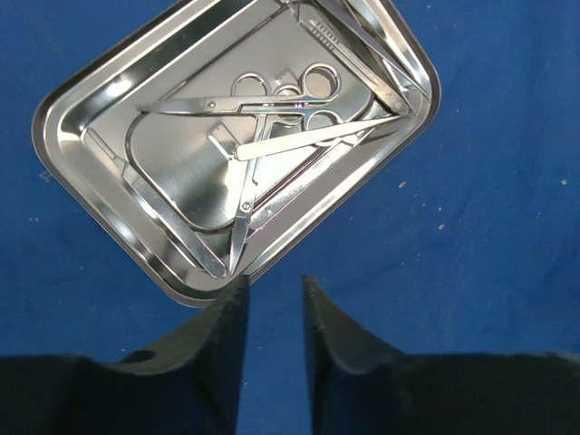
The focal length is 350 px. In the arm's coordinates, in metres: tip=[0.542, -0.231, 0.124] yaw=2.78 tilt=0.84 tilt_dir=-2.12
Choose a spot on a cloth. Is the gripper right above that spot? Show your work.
Cloth: at (451, 253)
Going straight down, the gripper lands at: (253, 253)
Error right in the picture ≈ 0.155 m
Error up in the picture ≈ -0.003 m
Picture right, in the arm's axes = (cos(yaw), sin(yaw)) = (cos(2.78), sin(2.78)) = (-0.935, 0.354)
Picture up, in the arm's axes = (-sin(yaw), cos(yaw)) = (-0.354, -0.935)
Move = error right * picture right + error up * picture up = 0.155 * (-0.935, 0.354) + (-0.003) * (-0.354, -0.935) = (-0.144, 0.058) m
Target = tip + move = (0.542, -0.231) + (-0.144, 0.058) = (0.398, -0.173) m
Distance to move = sqrt((-0.144)^2 + 0.058^2) = 0.155 m
Lined up (within 0.02 m)? 0.155 >= 0.02, so no
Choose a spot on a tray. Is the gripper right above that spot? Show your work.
Tray: at (156, 177)
Going straight down, the gripper lands at: (253, 253)
Error right in the picture ≈ -0.063 m
Error up in the picture ≈ 0.051 m
Picture right, in the arm's axes = (cos(yaw), sin(yaw)) = (cos(2.78), sin(2.78)) = (-0.935, 0.354)
Picture up, in the arm's axes = (-sin(yaw), cos(yaw)) = (-0.354, -0.935)
Move = error right * picture right + error up * picture up = -0.063 * (-0.935, 0.354) + 0.051 * (-0.354, -0.935) = (0.041, -0.070) m
Target = tip + move = (0.542, -0.231) + (0.041, -0.070) = (0.583, -0.301) m
Distance to move = sqrt(0.041^2 + (-0.070)^2) = 0.081 m
Lined up (within 0.02 m)? 0.081 >= 0.02, so no
